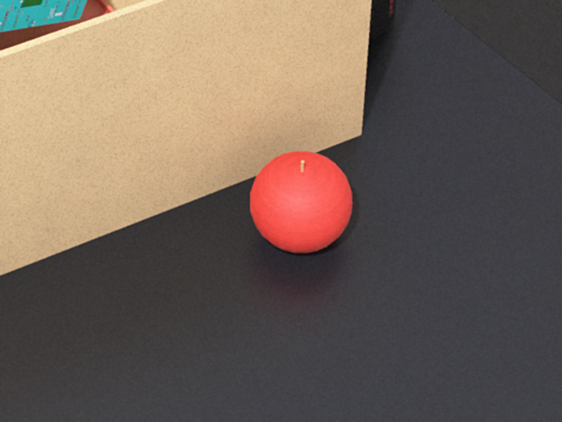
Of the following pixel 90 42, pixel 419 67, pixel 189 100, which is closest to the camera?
pixel 90 42

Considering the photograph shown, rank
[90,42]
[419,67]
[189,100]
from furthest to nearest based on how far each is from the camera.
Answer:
[419,67], [189,100], [90,42]

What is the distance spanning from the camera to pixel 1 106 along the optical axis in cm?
120.5

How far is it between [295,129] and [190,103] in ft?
0.38

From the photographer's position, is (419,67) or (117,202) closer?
(117,202)

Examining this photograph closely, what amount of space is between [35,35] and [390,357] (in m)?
0.41

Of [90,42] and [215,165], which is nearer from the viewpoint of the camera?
[90,42]

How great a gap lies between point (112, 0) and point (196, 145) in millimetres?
241

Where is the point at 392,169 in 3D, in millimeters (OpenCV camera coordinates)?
(88, -33, 1407)

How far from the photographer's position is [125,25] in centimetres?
120.9

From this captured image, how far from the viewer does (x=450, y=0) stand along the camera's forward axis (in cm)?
249.1

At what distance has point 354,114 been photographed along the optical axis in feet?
4.62

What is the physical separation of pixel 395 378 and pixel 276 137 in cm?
22.2

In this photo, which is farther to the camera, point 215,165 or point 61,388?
point 215,165

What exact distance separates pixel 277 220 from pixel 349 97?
0.14 metres

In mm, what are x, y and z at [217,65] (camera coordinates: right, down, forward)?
(-46, -105, 1284)

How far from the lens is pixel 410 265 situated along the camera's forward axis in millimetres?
1345

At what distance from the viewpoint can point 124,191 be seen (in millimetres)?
1334

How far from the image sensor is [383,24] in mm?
1489

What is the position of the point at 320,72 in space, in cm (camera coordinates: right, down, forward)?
(3.0, -10.5, 134.8)

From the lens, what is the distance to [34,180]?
1.28m

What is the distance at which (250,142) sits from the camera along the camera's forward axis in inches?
53.84

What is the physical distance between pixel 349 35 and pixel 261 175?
0.12 meters
